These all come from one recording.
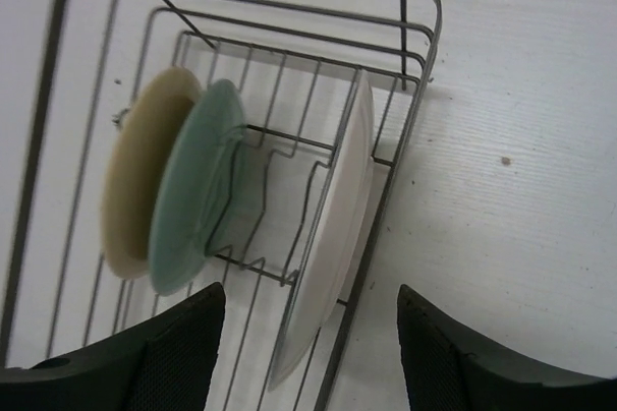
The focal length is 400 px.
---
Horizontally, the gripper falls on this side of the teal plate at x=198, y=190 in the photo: right
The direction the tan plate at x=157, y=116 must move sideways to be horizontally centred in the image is right.
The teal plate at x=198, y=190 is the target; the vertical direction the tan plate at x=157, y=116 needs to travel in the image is down.
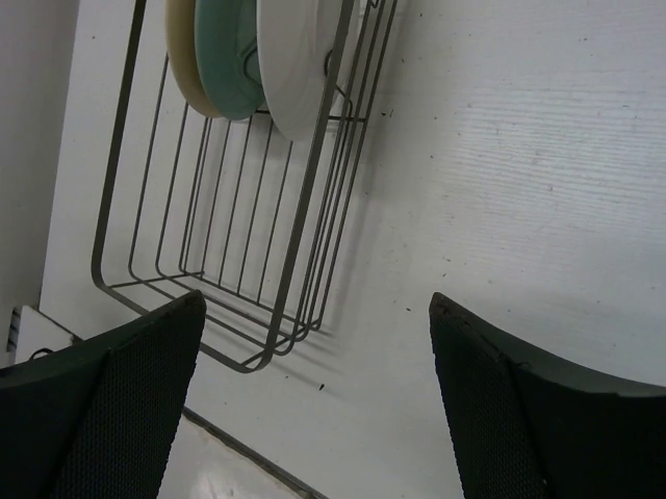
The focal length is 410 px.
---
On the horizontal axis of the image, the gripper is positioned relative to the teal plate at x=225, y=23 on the right.
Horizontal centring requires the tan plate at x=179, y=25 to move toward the right.
